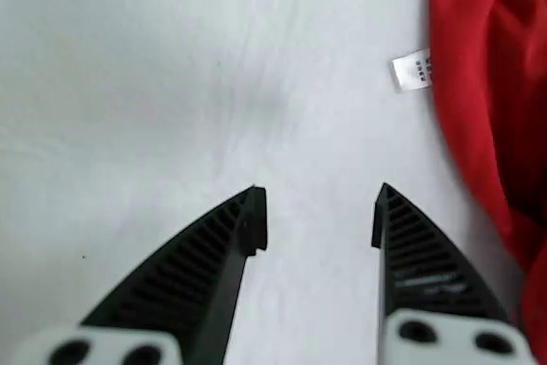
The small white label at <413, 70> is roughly 16 mm across.
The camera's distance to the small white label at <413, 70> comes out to 185 mm.
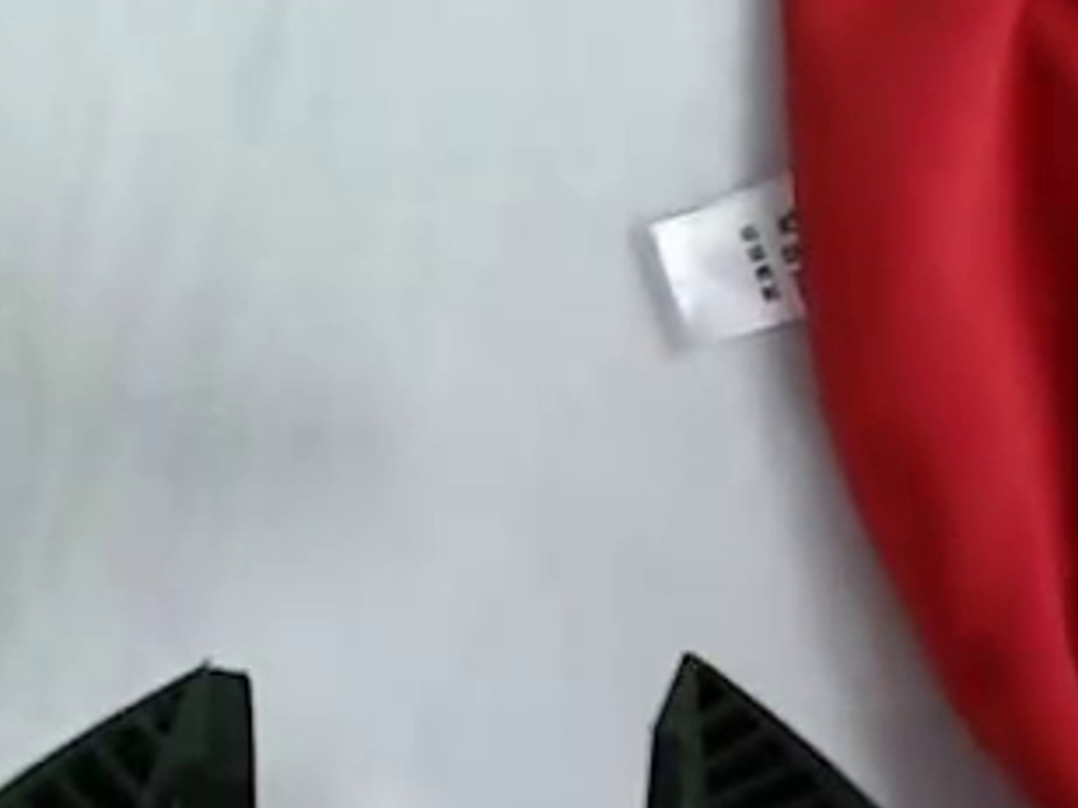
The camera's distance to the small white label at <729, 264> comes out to 178 mm.
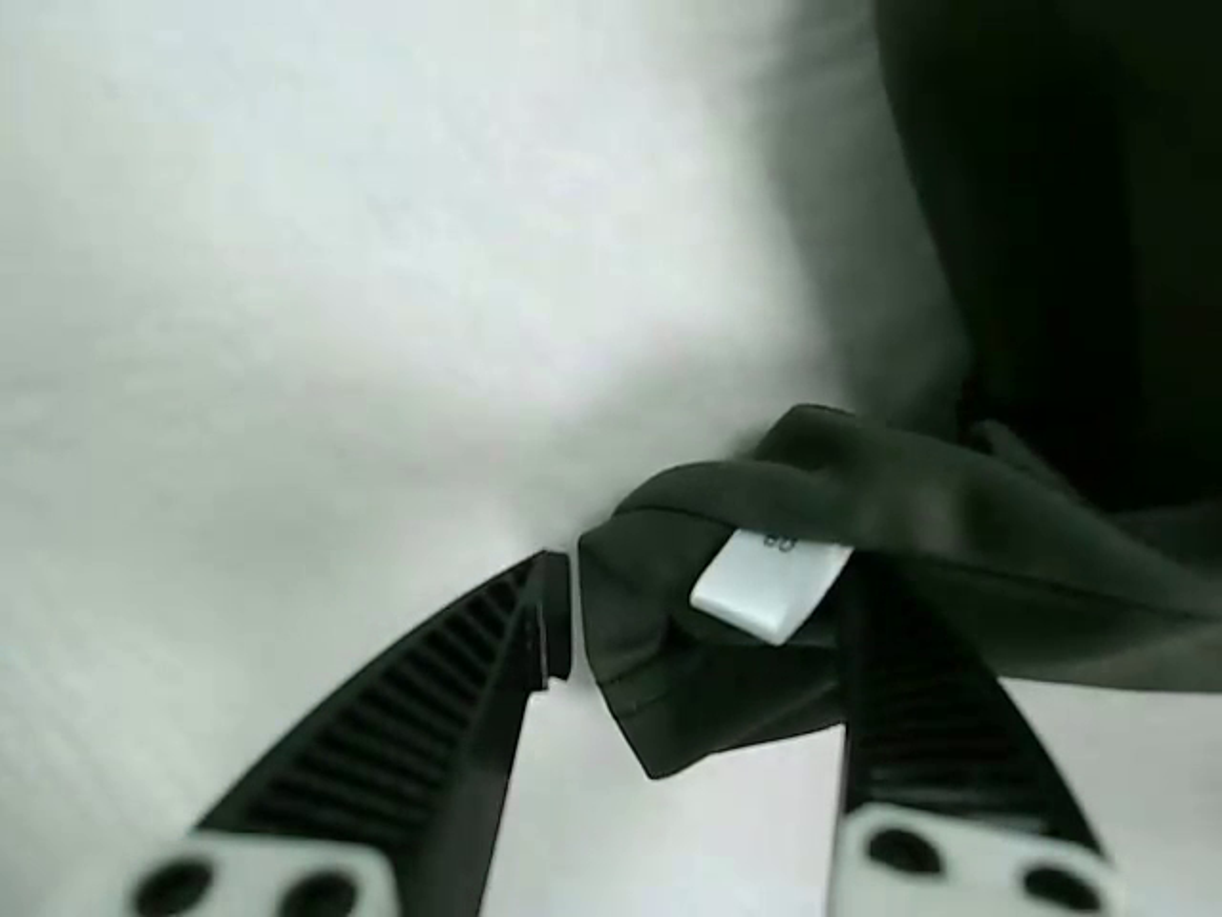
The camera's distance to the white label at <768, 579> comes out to 116 mm.
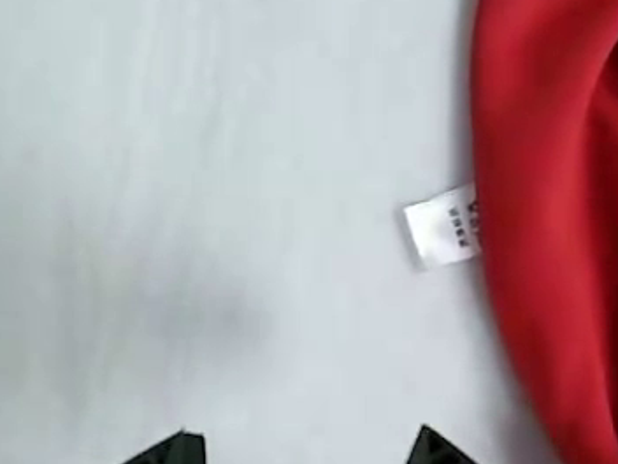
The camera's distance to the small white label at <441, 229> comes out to 178 mm.
